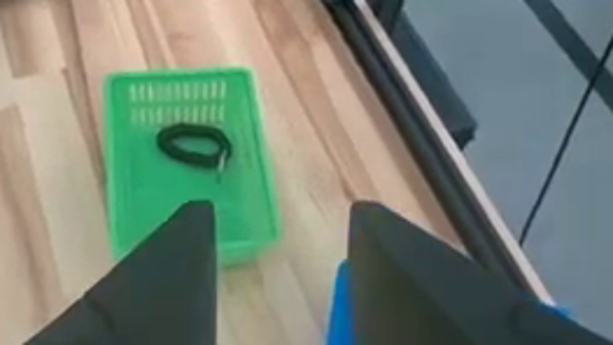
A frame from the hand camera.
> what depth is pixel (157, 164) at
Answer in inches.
approx. 23.2 in
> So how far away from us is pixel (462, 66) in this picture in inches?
approx. 74.3 in
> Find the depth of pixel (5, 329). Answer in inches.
approx. 19.7 in
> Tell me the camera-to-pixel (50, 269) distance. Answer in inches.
approx. 20.8 in
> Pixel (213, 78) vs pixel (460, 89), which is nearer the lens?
pixel (213, 78)
